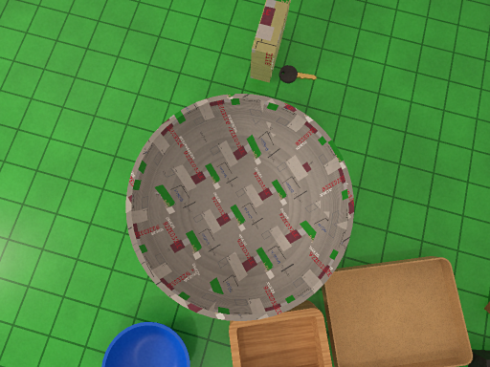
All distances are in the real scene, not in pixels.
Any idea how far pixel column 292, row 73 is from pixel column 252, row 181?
approximately 142 mm

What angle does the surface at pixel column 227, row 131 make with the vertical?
approximately 44 degrees

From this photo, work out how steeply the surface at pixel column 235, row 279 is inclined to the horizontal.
approximately 44 degrees

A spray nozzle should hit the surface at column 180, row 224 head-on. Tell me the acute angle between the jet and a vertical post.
approximately 40 degrees

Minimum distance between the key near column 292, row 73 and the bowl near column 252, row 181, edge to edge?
approximately 72 mm

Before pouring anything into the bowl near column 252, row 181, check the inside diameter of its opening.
approximately 197 mm

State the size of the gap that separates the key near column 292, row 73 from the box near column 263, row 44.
approximately 8 mm

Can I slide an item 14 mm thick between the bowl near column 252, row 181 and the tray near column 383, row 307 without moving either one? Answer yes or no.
yes

